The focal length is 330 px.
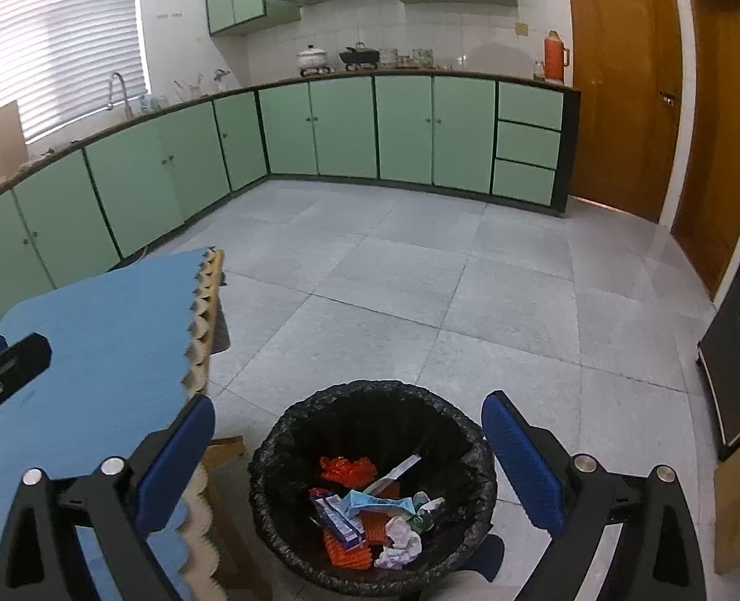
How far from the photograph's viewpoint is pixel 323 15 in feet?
6.314

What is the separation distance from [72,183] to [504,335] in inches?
79.33

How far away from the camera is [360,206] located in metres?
1.909

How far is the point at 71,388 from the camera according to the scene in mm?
267

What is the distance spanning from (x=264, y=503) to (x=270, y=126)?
247.8 centimetres

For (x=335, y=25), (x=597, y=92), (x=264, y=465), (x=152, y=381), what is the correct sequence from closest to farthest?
(x=152, y=381)
(x=264, y=465)
(x=597, y=92)
(x=335, y=25)

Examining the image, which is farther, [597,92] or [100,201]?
[597,92]

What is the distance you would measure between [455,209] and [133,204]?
1.827 meters

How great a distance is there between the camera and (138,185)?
4.728 feet

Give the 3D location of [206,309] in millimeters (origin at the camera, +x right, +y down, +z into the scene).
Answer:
(-208, 12, 390)

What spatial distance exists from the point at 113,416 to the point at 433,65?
7.187ft

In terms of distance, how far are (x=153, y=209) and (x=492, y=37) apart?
2.470m

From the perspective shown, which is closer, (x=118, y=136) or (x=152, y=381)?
(x=152, y=381)

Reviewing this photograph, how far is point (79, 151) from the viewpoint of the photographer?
41.06 inches

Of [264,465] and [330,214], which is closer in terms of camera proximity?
[264,465]

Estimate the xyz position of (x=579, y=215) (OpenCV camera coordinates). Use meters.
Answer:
(1.359, -0.542, 1.787)

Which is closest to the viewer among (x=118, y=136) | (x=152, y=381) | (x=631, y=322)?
(x=152, y=381)

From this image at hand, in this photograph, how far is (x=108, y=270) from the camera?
140.8 cm

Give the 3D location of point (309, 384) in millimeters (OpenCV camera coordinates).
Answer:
(-172, 239, 920)

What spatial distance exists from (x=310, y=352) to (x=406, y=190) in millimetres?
1452

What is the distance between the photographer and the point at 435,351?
100.0 cm

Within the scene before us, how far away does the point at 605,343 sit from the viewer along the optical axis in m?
0.967

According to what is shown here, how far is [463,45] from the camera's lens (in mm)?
1751
